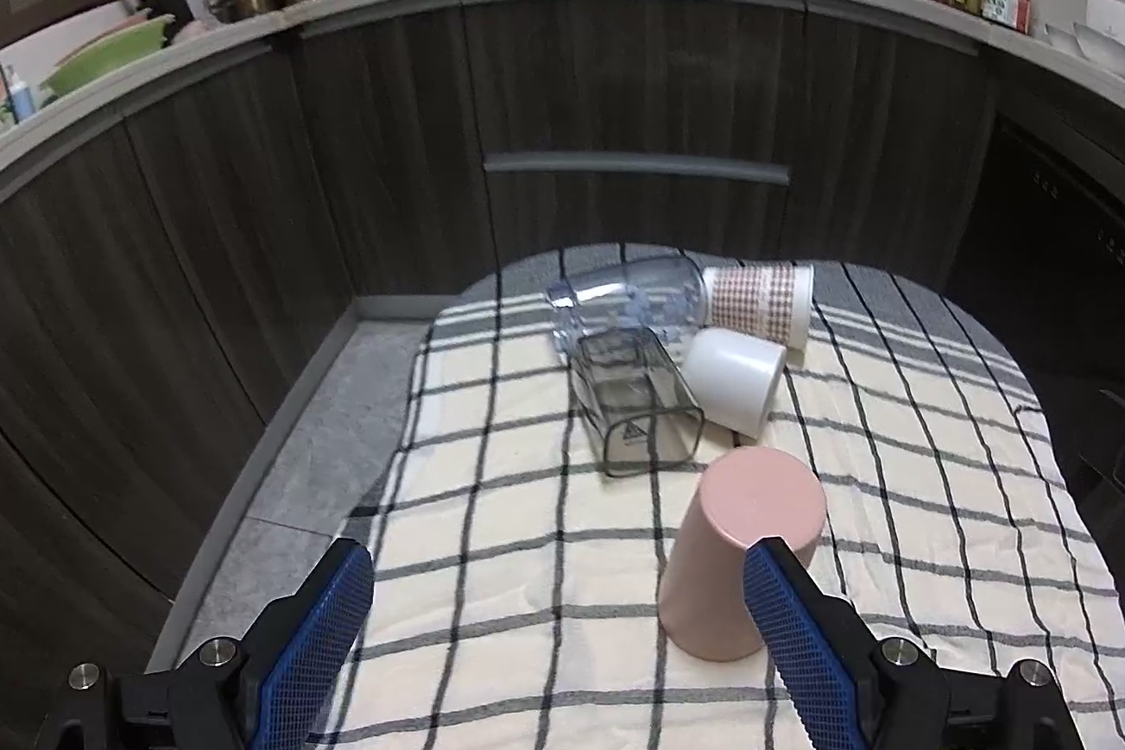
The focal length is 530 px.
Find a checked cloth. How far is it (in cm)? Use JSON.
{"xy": [521, 594], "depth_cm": 29.7}
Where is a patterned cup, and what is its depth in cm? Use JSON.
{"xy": [763, 305], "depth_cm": 40.4}
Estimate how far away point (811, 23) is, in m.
0.662
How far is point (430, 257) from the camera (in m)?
1.166
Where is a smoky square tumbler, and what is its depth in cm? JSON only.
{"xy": [634, 404], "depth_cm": 39.6}
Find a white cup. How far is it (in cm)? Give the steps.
Pixel: (737, 378)
Endpoints: (715, 423), (742, 334)
Span in pixels = sqrt((742 - 715)^2 + (423 - 334)^2) = 93 px
True span ≈ 6.4 cm
Depth = focal length * true span / span in pixels = 530 * 6.4 / 93 = 36.5 cm
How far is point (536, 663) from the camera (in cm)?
26.6
